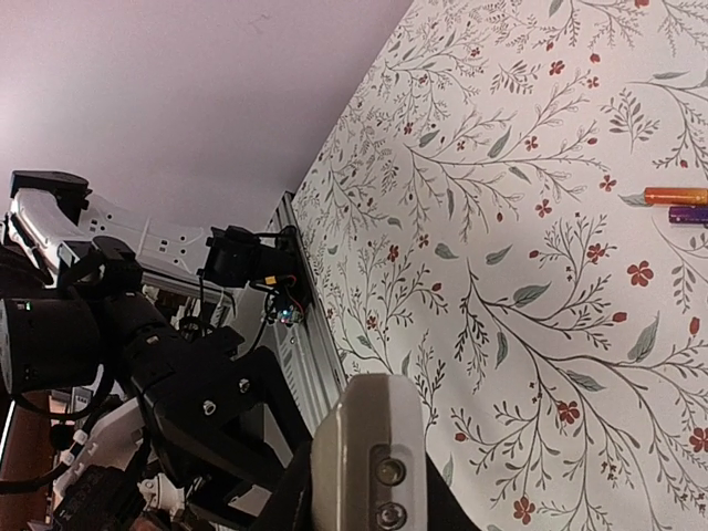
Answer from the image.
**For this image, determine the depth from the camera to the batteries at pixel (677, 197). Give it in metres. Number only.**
0.163

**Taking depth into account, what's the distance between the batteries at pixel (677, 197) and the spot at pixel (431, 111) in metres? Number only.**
0.303

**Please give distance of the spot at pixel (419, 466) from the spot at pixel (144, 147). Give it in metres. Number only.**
0.747

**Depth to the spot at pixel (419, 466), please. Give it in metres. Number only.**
0.062

